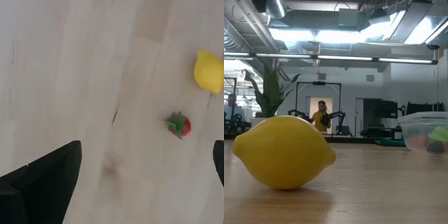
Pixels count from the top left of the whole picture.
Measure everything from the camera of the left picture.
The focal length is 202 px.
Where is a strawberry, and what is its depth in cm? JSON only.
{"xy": [178, 125], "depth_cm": 30.9}
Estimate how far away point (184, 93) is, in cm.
32.2
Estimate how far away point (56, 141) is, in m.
0.32
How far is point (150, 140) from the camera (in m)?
0.33
